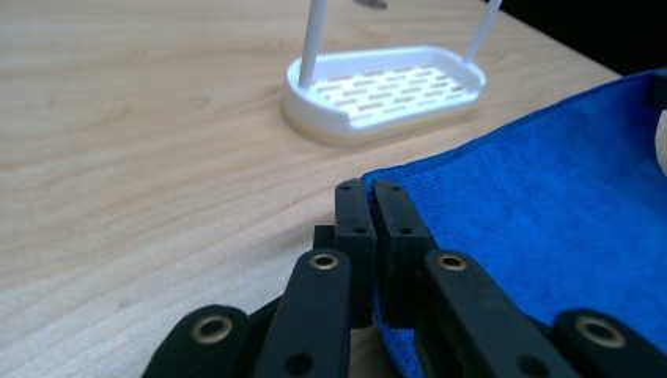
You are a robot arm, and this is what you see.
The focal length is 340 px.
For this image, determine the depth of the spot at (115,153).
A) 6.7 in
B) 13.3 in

A

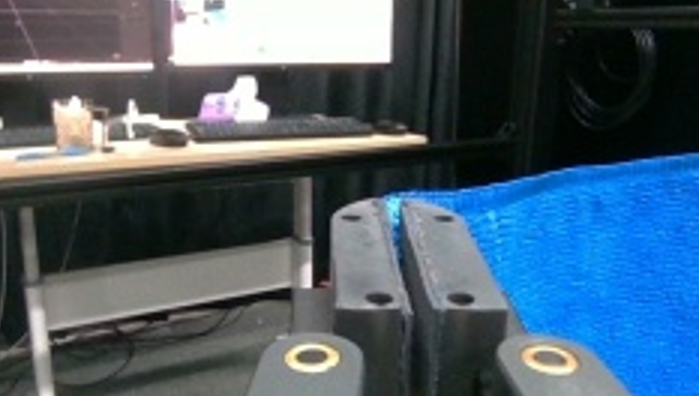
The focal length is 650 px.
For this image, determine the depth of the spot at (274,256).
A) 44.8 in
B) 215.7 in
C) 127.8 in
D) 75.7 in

D

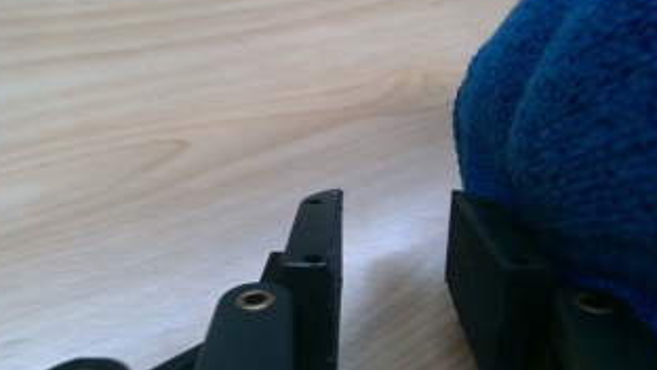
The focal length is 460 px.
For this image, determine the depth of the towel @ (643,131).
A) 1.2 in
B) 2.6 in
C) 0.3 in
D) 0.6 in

B

